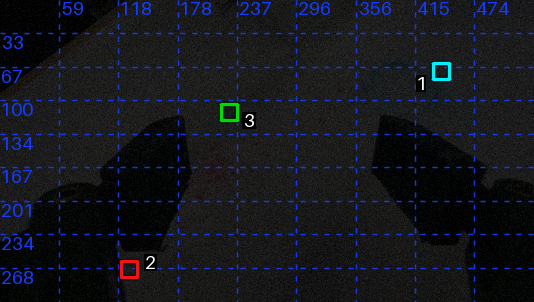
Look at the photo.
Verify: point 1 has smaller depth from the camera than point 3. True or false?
true

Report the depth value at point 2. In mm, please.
Around 163mm.

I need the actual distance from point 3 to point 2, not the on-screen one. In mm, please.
Roughly 125mm.

